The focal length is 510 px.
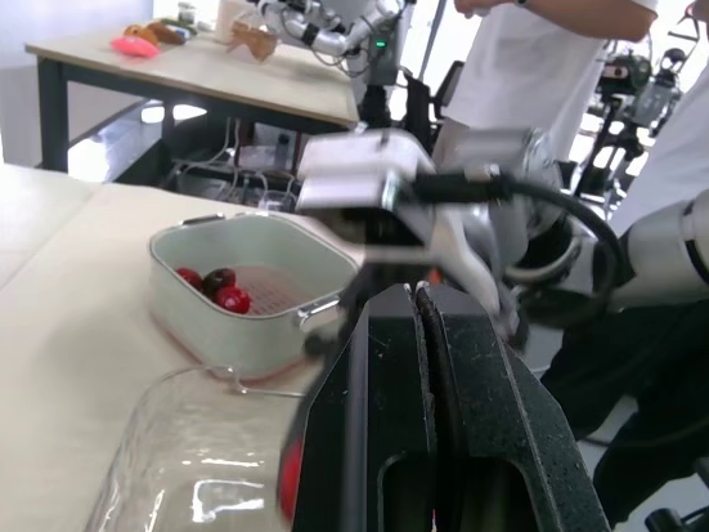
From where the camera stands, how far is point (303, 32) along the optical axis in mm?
1365

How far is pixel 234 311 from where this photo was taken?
41.4 cm

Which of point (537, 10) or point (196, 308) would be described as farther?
point (537, 10)

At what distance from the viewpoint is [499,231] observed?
0.811 ft

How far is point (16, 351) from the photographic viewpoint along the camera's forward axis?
0.382 metres

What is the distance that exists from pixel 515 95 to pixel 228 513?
908 mm

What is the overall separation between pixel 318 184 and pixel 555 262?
200mm

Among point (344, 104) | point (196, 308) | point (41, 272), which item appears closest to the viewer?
point (196, 308)

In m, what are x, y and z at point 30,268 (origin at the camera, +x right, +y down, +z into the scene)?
(-0.300, 0.002, 0.473)

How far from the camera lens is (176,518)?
11.58 inches

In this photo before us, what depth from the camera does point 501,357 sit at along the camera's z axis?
67 mm

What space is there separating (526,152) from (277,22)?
1.317 metres

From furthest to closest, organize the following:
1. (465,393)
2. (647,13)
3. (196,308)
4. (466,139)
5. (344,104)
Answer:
(344,104) → (647,13) → (196,308) → (466,139) → (465,393)

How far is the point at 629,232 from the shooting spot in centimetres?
33.2

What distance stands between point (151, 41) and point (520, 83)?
974mm

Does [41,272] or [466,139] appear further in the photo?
[41,272]

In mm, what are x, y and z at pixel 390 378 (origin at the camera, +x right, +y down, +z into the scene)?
(5, 14, 66)

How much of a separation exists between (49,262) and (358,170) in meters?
0.430

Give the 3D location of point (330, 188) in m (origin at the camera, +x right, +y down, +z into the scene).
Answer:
(-0.008, -0.027, 0.175)

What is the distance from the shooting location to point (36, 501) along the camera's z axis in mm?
284

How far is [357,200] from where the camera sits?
6.56 inches

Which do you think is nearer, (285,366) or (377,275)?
(377,275)

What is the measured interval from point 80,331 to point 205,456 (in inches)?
6.49
